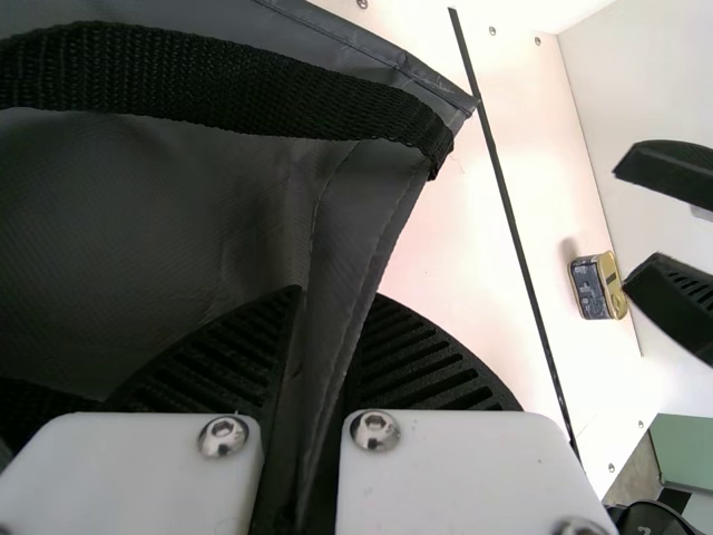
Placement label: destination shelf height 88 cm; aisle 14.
The surface at <472, 317> — depth? (Unit: centimeters) Leave out the unit.
Answer:
48.6
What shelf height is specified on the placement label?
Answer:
The specified shelf height is 88 cm.
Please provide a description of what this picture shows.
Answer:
The picture shows a gripper with ribbed black fingers pinching the edge of a dark fabric bag with a woven black strap, above a pale surface on which a small tin stands near a white wall.
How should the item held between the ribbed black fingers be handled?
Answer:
It should be held firmly by its fabric edge and moved slowly, so that the strap does not snag on anything nearby.
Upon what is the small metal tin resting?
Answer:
The tin is resting on a pale, flat surface beside a white wall.
